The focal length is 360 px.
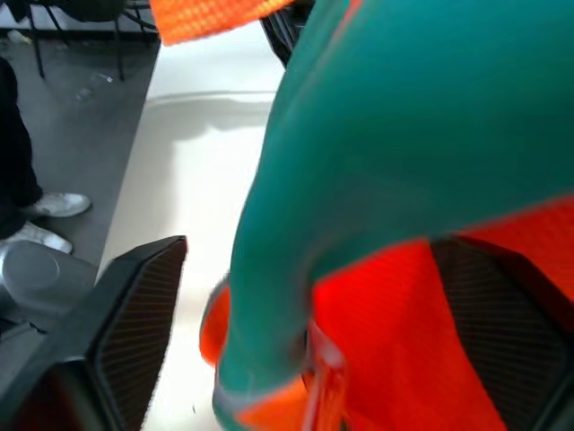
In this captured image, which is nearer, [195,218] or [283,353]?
[283,353]

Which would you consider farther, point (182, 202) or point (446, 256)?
point (182, 202)

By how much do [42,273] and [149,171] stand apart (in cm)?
18.8

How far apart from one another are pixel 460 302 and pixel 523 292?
0.02 meters

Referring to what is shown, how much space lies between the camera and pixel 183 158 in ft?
1.16

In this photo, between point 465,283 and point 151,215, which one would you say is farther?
point 151,215

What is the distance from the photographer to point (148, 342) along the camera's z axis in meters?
0.07

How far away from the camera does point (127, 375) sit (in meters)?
0.06

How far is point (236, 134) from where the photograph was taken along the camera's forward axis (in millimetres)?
388

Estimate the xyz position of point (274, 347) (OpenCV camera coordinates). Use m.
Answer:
(-0.002, 0.034, 0.089)

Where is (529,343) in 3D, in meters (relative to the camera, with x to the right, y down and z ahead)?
(0.045, 0.024, 0.064)

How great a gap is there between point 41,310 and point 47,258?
6.0cm

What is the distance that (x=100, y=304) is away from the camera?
63 mm

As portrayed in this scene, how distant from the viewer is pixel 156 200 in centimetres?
31.0

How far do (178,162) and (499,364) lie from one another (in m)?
0.33

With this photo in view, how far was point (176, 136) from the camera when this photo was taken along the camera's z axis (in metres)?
0.38

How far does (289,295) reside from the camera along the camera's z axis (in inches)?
3.00

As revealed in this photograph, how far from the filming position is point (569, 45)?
6.1 cm

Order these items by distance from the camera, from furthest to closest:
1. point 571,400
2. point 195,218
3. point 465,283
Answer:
point 195,218 > point 465,283 > point 571,400

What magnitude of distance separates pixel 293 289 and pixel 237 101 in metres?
0.40

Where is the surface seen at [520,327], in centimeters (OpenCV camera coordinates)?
(4.5, 2.1, 6.6)

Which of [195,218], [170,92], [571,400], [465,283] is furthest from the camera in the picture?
[170,92]
